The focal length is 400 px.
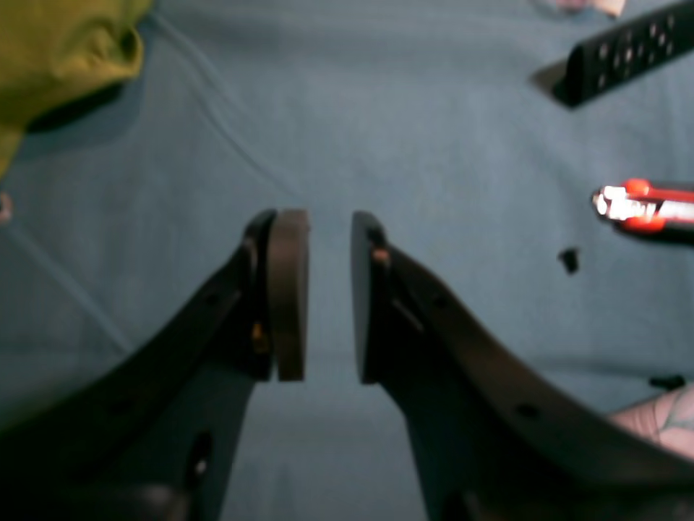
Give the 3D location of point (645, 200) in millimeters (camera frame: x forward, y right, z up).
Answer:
(262, 190, 38)

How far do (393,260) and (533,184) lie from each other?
0.21 metres

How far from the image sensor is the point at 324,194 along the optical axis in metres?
0.24

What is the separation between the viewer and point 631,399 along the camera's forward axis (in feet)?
0.78

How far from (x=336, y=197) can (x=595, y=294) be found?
0.17 m

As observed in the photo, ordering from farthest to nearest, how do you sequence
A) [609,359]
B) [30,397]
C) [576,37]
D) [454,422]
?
[576,37] > [609,359] > [30,397] > [454,422]

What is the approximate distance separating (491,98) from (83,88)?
254 mm

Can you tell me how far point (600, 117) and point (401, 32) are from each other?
5.89 inches

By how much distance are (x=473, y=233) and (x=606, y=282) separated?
0.09 metres

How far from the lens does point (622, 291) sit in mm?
254

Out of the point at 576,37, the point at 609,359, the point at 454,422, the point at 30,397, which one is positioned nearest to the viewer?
the point at 454,422

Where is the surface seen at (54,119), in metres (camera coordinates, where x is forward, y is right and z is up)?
(0.229, -0.177, 0.085)

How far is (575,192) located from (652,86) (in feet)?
0.36

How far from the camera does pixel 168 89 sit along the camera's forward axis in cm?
24.4

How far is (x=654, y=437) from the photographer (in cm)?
23.5

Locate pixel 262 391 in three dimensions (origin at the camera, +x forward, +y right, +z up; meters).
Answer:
(0.211, -0.046, -0.071)

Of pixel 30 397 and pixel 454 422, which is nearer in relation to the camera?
pixel 454 422

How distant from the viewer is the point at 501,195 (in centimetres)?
25.9

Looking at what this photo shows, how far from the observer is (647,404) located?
9.37 inches

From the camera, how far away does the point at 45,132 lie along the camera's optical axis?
22.6 cm

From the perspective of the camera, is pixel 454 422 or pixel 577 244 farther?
pixel 577 244

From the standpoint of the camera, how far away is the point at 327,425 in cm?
21.2
